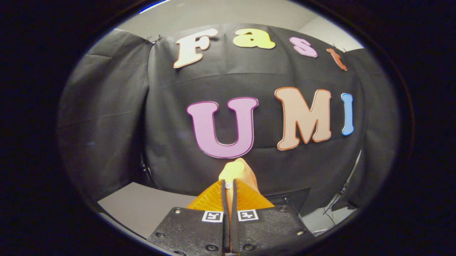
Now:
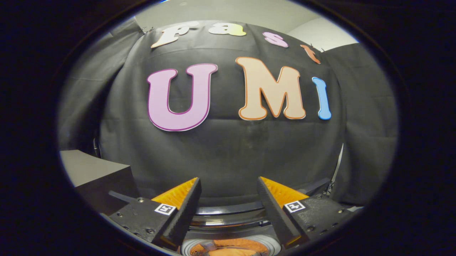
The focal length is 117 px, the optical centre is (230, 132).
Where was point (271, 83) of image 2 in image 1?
[306, 113]
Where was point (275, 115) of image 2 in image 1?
[306, 142]
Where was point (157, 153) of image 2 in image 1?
[210, 174]
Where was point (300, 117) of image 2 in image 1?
[325, 138]
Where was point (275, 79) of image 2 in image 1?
[309, 108]
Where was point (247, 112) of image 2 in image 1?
[284, 145]
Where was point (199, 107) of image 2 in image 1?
[244, 141]
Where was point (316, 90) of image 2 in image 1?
[344, 107]
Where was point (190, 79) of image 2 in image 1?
[233, 114]
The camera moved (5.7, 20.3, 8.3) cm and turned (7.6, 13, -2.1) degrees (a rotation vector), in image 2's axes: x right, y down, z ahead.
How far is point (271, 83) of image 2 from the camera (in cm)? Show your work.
Match in image 1: (306, 113)
Lens distortion: too large to triangulate
Depth by eye ~ 41.9 cm
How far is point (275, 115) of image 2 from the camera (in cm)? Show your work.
Match in image 1: (306, 142)
Lens distortion: too large to triangulate
Depth by eye ~ 43.0 cm
